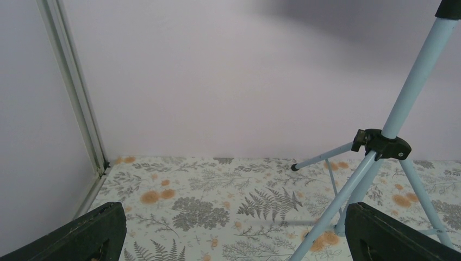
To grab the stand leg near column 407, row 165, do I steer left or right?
Right.

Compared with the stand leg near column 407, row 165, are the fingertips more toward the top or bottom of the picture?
Bottom.

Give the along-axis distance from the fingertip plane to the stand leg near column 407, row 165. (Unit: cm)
Around 21.5 centimeters.

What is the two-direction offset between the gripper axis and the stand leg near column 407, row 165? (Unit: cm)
Right: 24.9 centimeters, down: 11.7 centimeters.

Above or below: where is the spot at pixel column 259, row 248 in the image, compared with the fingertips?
Below.

